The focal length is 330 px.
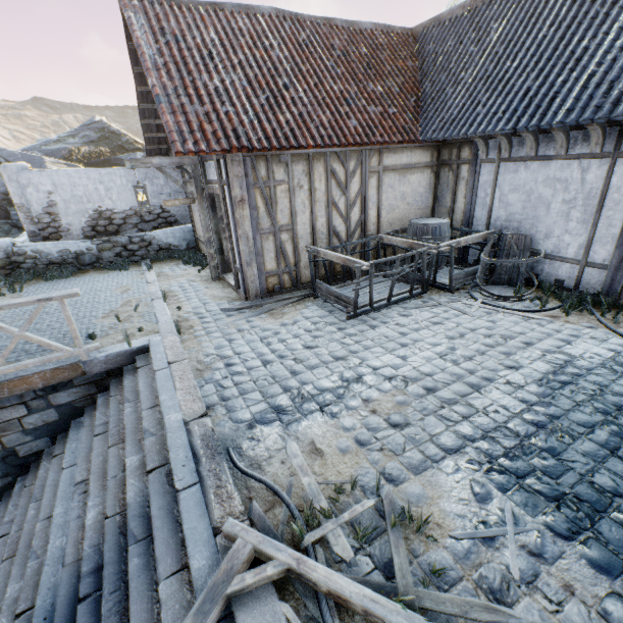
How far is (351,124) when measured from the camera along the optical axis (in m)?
6.96

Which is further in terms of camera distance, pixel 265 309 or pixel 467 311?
pixel 265 309

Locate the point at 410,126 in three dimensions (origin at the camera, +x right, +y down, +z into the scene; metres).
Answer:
(2.27, -4.23, 7.52)

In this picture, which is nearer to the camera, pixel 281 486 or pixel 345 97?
pixel 281 486

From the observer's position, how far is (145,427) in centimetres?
399

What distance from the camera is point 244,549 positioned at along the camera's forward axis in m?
2.32

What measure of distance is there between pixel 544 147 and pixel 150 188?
1074 cm

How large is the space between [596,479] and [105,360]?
6448 millimetres

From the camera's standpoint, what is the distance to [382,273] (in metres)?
5.88

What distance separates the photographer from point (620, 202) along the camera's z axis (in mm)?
5455

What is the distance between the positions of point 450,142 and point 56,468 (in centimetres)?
1000

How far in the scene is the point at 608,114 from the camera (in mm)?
4636

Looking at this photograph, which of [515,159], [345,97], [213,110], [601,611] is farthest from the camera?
[345,97]

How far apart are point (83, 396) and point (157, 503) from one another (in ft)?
11.3

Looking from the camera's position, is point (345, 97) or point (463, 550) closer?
point (463, 550)

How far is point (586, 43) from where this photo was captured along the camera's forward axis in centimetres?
535

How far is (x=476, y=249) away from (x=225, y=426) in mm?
6700

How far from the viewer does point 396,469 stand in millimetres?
3072

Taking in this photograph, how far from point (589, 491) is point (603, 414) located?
3.91 feet

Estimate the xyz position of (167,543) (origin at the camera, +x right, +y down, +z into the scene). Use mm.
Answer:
(-1208, 1954, 2718)

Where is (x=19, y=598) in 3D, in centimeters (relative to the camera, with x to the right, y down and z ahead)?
(-305, 300, 335)

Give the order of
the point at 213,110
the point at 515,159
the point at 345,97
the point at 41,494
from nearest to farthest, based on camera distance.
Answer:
the point at 41,494, the point at 213,110, the point at 515,159, the point at 345,97

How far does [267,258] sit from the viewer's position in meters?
6.80
